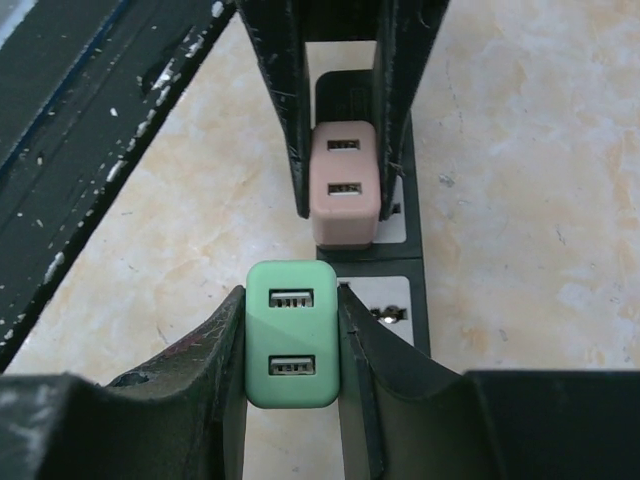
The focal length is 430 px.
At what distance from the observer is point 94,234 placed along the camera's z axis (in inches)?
9.35

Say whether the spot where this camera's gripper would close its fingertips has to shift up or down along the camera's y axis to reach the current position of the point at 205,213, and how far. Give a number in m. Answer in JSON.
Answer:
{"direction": "up", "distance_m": 0.036}

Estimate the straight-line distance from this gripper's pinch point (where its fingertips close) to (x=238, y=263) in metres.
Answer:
0.09

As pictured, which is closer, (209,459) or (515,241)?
(209,459)

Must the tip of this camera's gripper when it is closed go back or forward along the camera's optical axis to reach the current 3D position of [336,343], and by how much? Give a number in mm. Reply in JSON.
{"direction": "back", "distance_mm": 32}

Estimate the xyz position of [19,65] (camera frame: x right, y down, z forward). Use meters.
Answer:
(-0.190, -0.110, 0.266)

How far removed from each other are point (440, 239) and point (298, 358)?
0.14 meters

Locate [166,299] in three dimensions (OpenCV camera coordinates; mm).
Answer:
(-81, 31, 225)

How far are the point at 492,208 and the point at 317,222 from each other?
0.389ft

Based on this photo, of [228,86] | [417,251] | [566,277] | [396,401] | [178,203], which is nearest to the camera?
[396,401]

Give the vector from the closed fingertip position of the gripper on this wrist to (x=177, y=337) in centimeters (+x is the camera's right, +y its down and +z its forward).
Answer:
(-6.6, 2.9, 7.1)

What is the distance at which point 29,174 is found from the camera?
0.812 feet

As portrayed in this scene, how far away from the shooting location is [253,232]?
0.768ft

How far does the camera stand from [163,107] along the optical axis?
10.19 inches

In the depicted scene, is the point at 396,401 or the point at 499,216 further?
the point at 499,216

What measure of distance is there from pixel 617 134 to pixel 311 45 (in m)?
0.18

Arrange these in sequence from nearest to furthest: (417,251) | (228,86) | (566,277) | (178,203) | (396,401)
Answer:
(396,401) < (417,251) < (566,277) < (178,203) < (228,86)

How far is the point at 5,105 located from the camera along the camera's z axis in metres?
0.26

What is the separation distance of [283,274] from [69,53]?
24.5 centimetres

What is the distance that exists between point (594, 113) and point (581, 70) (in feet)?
0.10

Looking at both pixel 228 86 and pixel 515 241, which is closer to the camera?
pixel 515 241

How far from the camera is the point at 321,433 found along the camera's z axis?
0.668ft

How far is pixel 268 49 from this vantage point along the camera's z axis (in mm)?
137

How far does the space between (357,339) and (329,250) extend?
91mm

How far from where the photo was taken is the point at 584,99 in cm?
24.9

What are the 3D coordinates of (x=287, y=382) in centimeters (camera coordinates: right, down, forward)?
(-0.9, 3.7, 11.3)

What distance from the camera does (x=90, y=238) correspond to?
23.7 cm
